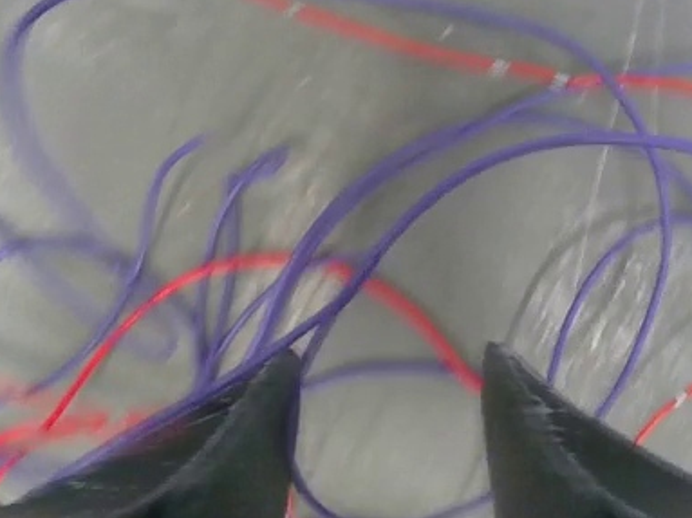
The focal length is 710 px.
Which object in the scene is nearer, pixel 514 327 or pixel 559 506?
pixel 559 506

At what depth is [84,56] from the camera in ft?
0.601

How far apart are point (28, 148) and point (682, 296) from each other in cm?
17.4

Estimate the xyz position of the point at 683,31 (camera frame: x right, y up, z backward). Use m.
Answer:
(0.081, 0.055, -0.164)

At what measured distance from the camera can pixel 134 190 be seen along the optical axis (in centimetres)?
18.9

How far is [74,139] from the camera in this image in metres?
0.188

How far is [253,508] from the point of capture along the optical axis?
4.09 inches

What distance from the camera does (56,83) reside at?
0.185 metres

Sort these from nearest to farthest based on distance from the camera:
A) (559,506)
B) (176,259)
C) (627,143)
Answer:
(559,506) → (627,143) → (176,259)

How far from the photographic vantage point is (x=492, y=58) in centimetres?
17.1

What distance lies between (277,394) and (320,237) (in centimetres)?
7.0

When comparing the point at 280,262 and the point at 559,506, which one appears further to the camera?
the point at 280,262

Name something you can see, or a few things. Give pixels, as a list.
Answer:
- cables (373, 6)

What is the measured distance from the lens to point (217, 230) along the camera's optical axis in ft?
0.619

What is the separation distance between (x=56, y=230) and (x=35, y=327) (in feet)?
0.094

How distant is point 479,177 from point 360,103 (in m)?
0.035

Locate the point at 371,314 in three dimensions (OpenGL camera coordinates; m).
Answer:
(0.007, -0.015, -0.188)

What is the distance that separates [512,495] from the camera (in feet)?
0.369
